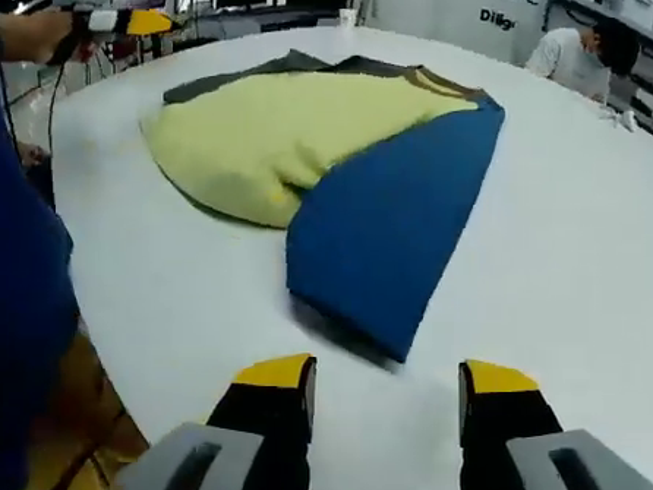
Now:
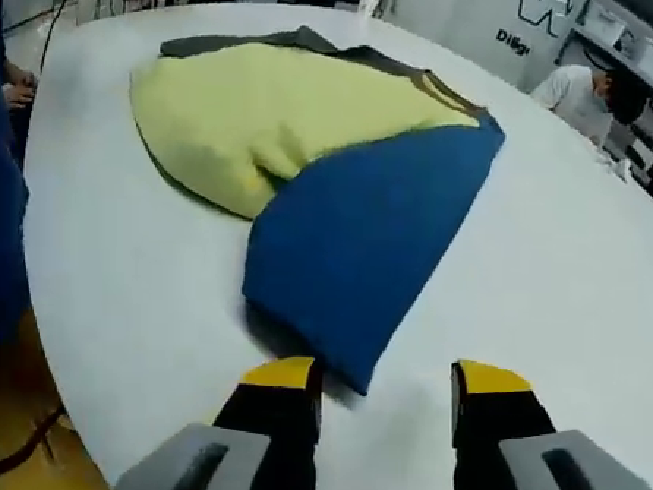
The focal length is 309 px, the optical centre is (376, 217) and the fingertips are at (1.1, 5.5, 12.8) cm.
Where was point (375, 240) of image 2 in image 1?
[396, 222]
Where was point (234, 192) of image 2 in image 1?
[265, 208]
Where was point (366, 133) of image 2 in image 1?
[373, 135]
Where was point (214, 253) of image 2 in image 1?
[256, 263]
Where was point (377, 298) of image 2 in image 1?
[406, 273]
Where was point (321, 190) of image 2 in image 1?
[341, 193]
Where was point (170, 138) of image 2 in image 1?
[195, 172]
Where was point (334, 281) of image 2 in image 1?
[366, 261]
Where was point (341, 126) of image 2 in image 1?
[349, 133]
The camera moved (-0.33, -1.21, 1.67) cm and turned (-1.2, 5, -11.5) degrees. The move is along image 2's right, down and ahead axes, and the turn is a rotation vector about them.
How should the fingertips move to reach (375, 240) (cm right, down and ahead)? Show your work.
Match in image 1: (396, 222)
Lens distortion: small
With the camera's turn undone = (396, 222) rotated by (1.2, -5, 11.5) degrees = (368, 217)
Shift in y = 217 - 240 = -23 px
Pixels from centre = 217 - 217 = 0 px
Depth = (focal length × move down - pixels from centre × move ahead) / shift = (309 × (-1.21) - 0 × 1.67) / (-23) = (-373.89 - 0) / (-23) = -373.89 / (-23) = 16.3 cm
Right of the camera = (x - centre x) × depth / focal length = (375 - 376) × 16.3 / 309 = -0.1 cm
Down from the camera = (y - centre y) × depth / focal length = (240 - 217) × 16.3 / 309 = 1.2 cm
Offset = (right, down, depth) - fingertips = (-0.1, 1.2, 16.3) - (1.1, 5.5, 12.8) = (-1.2, -4.3, 3.5) cm
Between the fingers? no
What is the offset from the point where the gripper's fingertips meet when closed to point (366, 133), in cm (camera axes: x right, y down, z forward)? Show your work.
Match in image 1: (373, 135)
Lens distortion: small
With the camera's turn undone = (373, 135) rotated by (1.2, -5, 11.5) degrees = (363, 126)
Shift in y = 126 - 133 = -7 px, too small to triangulate
Estimated depth ≈ 28.1 cm
Right of the camera ≈ -1.0 cm
Down from the camera ≈ -7.8 cm
Offset = (right, down, depth) - fingertips = (-1.0, -7.8, 28.1) - (1.1, 5.5, 12.8) = (-2.1, -13.3, 15.3) cm
Between the fingers? no
